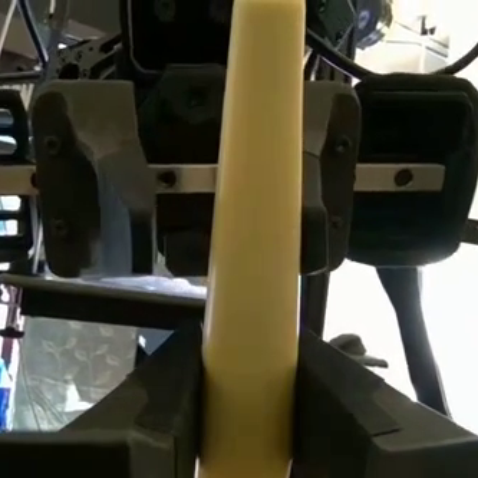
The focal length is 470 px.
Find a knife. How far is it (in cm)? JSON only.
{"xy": [250, 216], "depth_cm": 8.4}
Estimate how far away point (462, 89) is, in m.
0.154
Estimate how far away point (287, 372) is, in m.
0.080
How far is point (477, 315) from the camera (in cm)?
240.9
